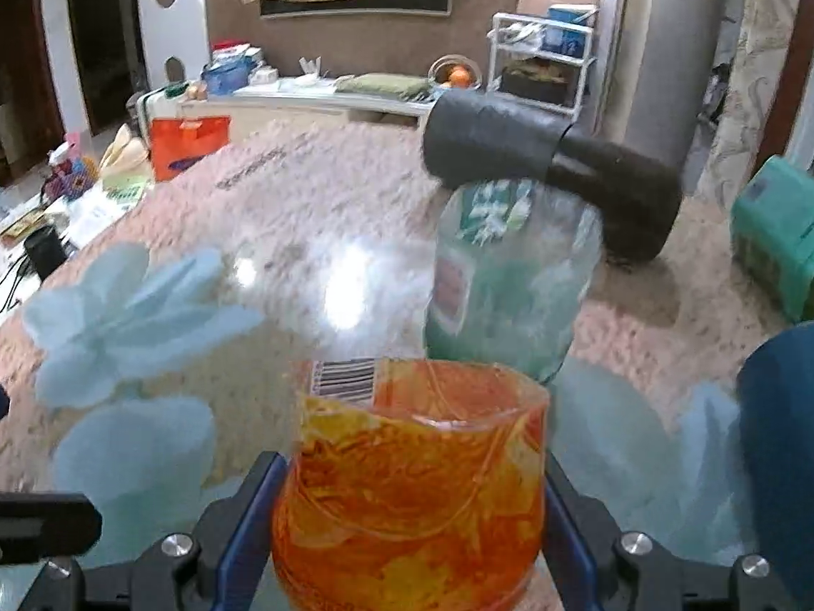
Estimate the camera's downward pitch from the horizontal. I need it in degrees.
41°
